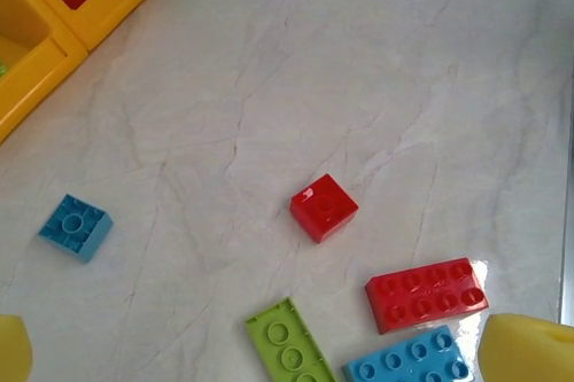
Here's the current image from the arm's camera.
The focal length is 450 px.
### Suppose each object is pasted where the other one was. Is the half-hidden red brick at x=439, y=290 now to the right or left of the small blue lego at x=77, y=227?
Left.

### To have a horizontal scan of the image reach the half-hidden red brick at x=439, y=290 only after the small blue lego at x=77, y=227, should it begin at the left or right edge?
Left.

